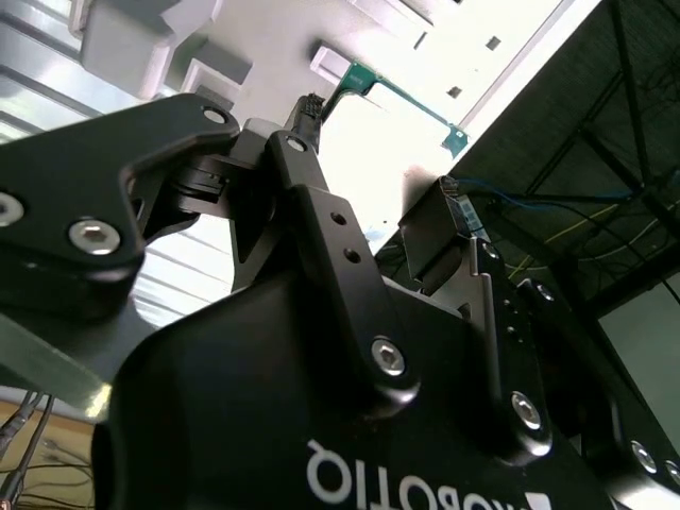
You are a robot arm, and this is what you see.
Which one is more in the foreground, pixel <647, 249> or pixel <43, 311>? That would be pixel <43, 311>.
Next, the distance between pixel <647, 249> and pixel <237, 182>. Roughly 177.3 centimetres in a straight line.
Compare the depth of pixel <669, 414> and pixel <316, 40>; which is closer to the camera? Looks like pixel <316, 40>.
